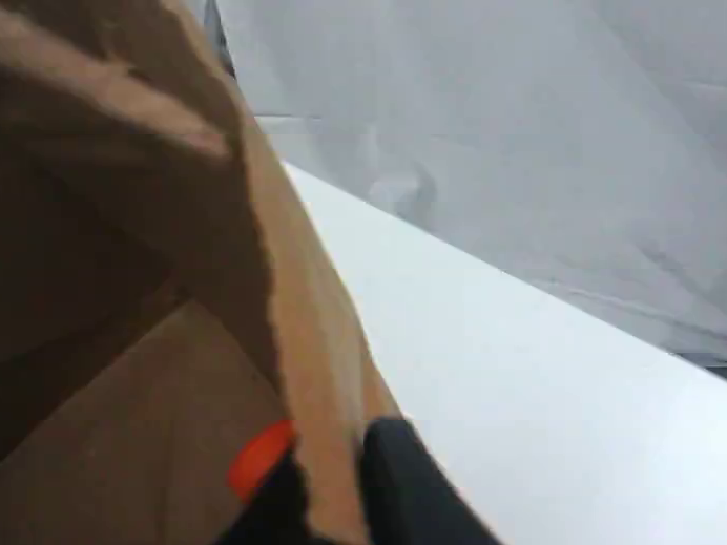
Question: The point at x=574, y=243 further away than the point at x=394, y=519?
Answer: Yes.

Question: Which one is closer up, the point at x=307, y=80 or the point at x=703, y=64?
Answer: The point at x=703, y=64.

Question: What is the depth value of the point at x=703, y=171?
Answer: 1.22 m.

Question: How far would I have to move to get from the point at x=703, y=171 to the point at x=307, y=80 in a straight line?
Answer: 0.59 m.

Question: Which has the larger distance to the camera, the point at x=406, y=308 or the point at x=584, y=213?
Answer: The point at x=584, y=213.

